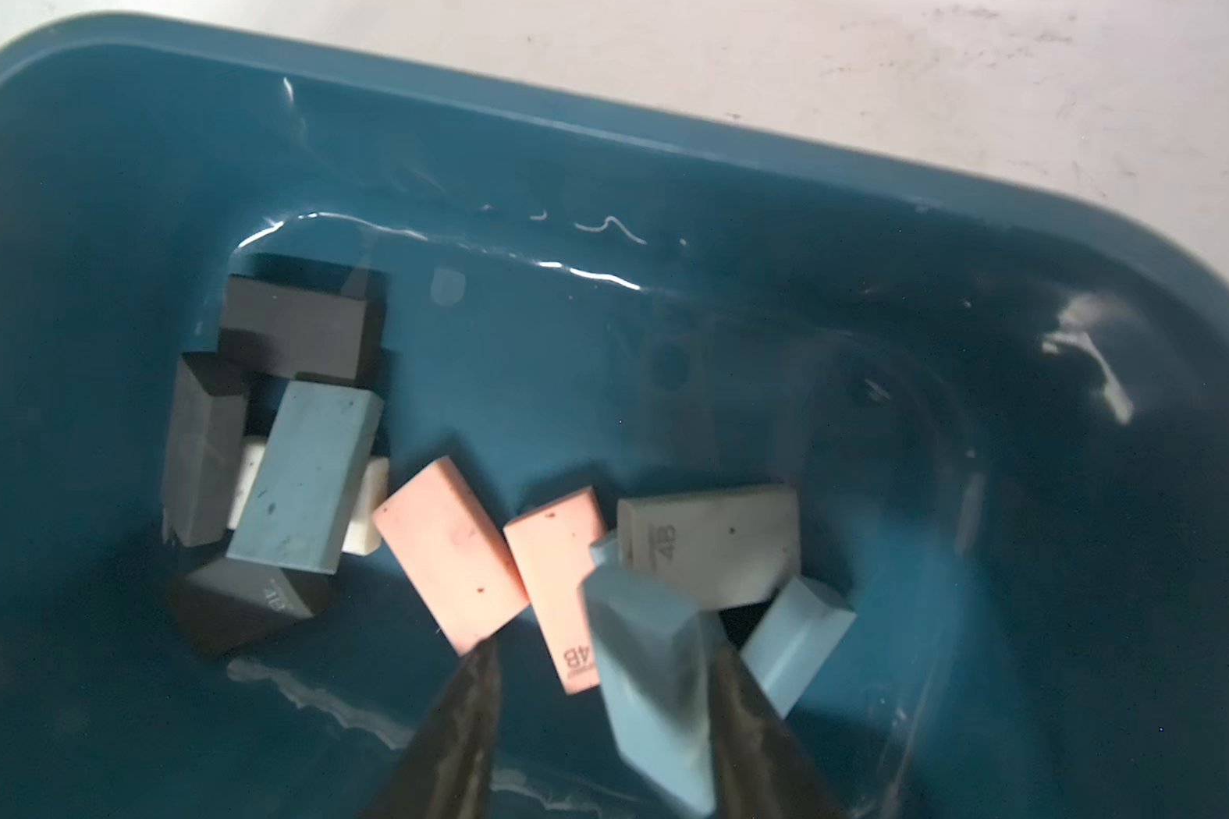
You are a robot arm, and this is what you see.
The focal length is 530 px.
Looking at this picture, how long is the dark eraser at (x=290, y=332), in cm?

Around 4.6 cm.

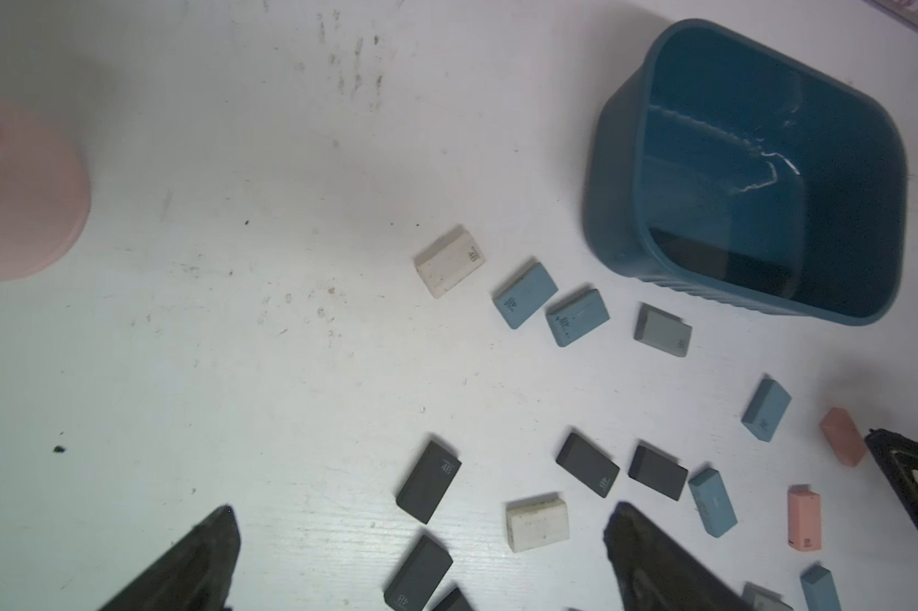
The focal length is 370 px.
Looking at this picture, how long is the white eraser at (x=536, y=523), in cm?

Around 4.5 cm.

